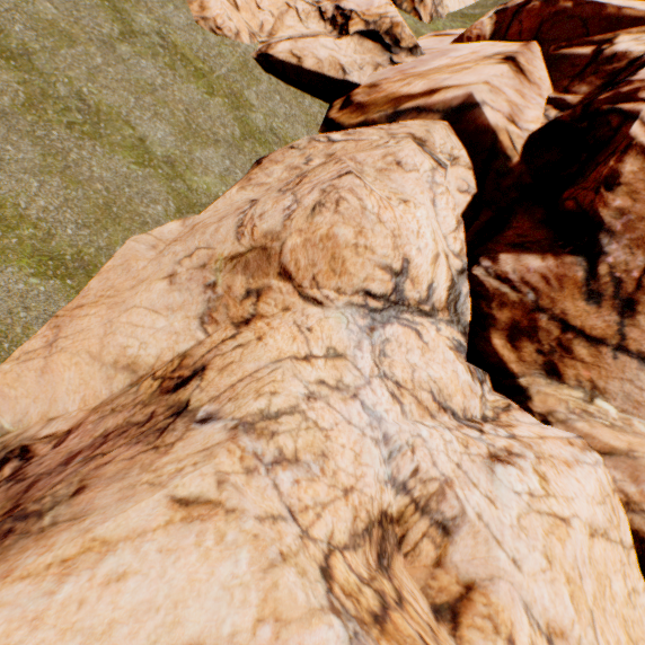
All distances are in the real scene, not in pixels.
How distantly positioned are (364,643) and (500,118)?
9873 mm

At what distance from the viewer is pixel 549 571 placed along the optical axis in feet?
13.0

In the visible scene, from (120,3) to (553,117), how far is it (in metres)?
11.3

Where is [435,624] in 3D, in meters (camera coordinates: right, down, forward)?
(0.96, 2.57, 3.23)

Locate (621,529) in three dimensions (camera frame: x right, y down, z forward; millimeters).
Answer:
(3917, 2696, 4963)

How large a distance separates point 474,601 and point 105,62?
11.6 m

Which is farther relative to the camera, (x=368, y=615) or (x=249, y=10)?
(x=249, y=10)

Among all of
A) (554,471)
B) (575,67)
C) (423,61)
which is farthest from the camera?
(423,61)

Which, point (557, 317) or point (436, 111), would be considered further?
point (436, 111)

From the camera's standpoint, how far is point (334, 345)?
536 cm

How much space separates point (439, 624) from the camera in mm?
3304

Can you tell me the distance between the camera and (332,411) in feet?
14.4

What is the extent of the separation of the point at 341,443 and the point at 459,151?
7.65 m

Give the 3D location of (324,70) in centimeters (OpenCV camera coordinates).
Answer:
(4, -743, 1030)

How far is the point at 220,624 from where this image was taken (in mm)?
2041

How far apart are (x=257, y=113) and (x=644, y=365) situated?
10.2 meters

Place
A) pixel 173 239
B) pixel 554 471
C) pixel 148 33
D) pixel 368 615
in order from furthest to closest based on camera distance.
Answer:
pixel 148 33, pixel 173 239, pixel 554 471, pixel 368 615

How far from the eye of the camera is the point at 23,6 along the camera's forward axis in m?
7.49

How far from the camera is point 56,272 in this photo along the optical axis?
643 centimetres

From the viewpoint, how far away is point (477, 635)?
130 inches

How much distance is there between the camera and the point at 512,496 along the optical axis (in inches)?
175

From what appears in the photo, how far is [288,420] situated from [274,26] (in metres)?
12.6

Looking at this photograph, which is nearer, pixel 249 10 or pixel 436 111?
pixel 436 111
